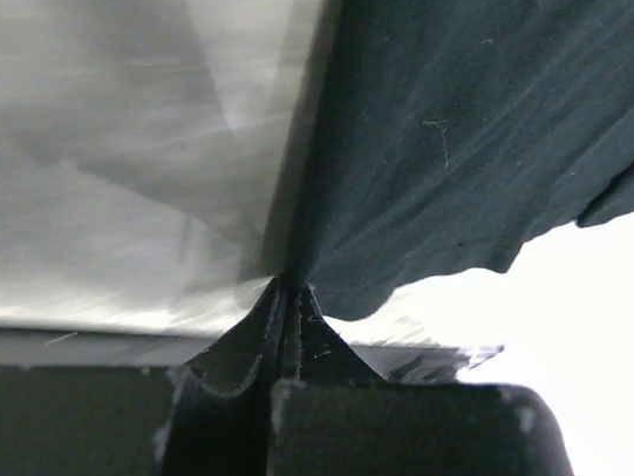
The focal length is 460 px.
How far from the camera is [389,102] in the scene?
105mm

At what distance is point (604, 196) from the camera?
0.799 feet

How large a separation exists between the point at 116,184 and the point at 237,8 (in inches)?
1.73

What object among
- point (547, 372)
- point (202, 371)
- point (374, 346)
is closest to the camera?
point (202, 371)

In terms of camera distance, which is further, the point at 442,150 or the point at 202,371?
the point at 442,150

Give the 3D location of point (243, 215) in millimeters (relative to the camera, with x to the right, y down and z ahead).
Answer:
(-20, -6, 124)

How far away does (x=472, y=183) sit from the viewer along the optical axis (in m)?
0.162

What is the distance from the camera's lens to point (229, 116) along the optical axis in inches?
3.68

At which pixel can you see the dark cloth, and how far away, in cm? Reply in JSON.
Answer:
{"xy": [489, 113], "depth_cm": 12.8}

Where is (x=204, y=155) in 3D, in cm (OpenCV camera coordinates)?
(-2.5, -1.8, 9.9)

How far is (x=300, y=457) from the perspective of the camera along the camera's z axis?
0.030 metres

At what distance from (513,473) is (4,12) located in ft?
0.257

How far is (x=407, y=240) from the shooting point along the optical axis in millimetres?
176

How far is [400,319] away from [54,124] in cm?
24.2

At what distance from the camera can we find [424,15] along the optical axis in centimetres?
9.0

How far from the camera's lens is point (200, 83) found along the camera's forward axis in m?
0.084

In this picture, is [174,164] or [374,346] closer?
[174,164]

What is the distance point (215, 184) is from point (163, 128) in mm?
23
